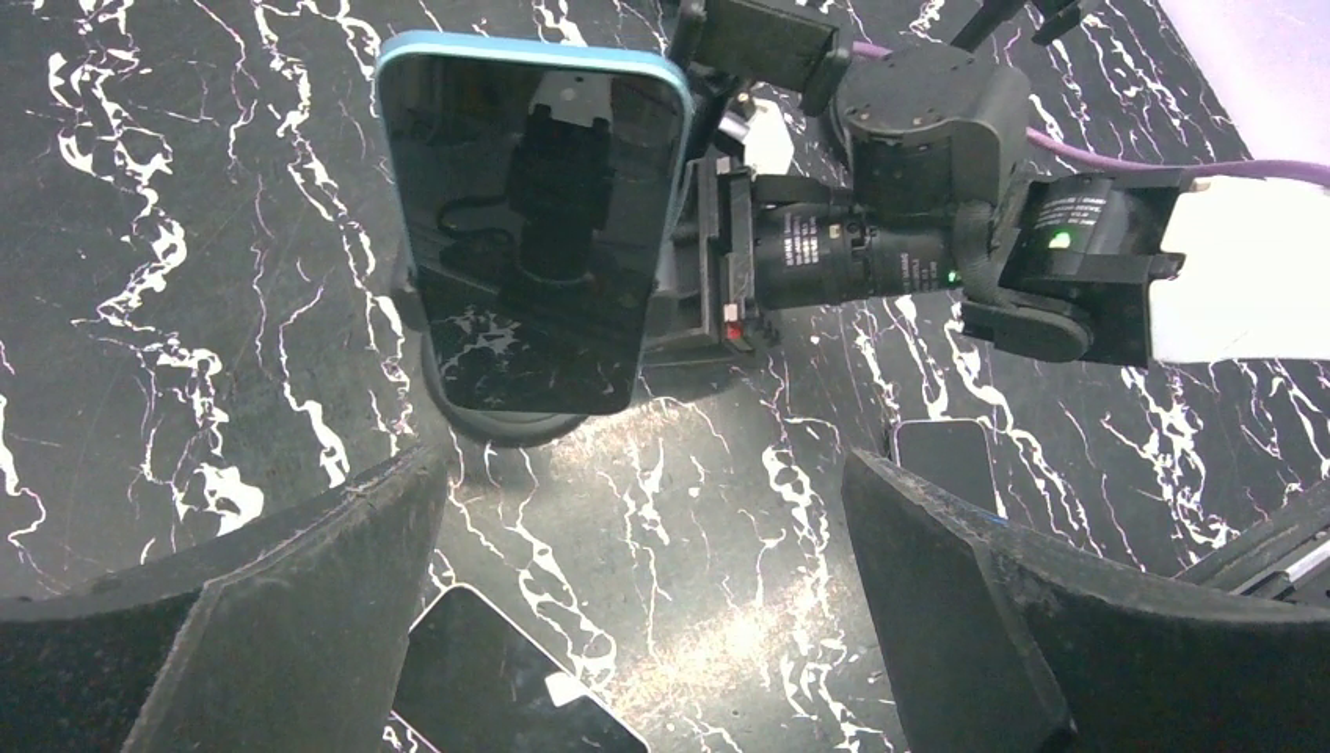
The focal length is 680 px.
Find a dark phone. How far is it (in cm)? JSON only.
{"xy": [944, 455], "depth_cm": 46.0}
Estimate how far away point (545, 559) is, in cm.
39.0
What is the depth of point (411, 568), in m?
0.13
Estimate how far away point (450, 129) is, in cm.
15.7
